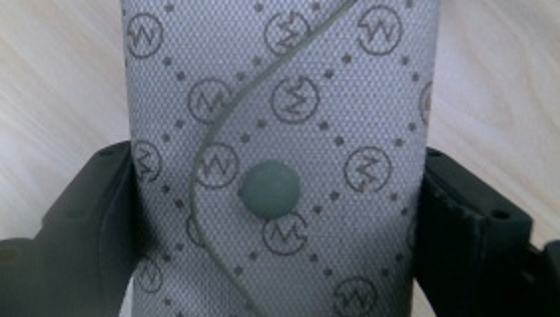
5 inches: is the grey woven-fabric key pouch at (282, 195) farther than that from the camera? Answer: no
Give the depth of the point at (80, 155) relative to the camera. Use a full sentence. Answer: Along the camera's viewing axis, the point at (80, 155) is 8 inches out.
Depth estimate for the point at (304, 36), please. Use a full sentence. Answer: Seen from the camera, the point at (304, 36) lies at a depth of 3 inches.
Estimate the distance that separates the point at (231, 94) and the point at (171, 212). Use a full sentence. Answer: The vector from the point at (231, 94) to the point at (171, 212) has a length of 1 inch.
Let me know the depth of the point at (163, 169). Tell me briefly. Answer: The point at (163, 169) sits 3 inches from the camera.
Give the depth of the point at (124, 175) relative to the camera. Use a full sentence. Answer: The camera sees the point at (124, 175) at a depth of 3 inches.
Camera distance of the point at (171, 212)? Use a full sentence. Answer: As far as I can tell, the point at (171, 212) is 3 inches from the camera.
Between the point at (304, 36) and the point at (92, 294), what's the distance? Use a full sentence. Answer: distance from the point at (304, 36) to the point at (92, 294) is roughly 2 inches
